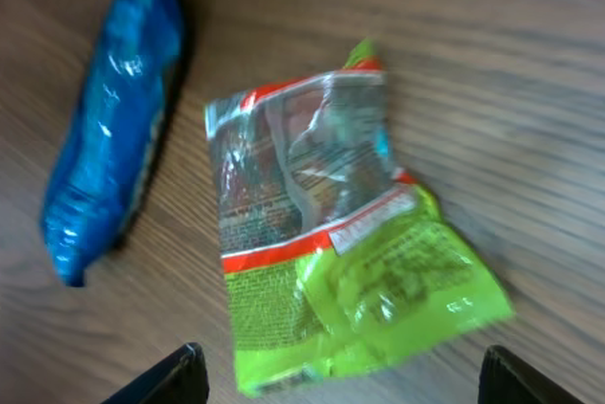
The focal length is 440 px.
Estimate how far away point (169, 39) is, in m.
0.238
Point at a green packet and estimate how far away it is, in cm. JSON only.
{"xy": [361, 283], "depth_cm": 19.5}
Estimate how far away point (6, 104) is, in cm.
32.3
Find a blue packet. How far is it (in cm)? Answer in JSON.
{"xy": [95, 188], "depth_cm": 24.4}
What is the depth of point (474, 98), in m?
0.205
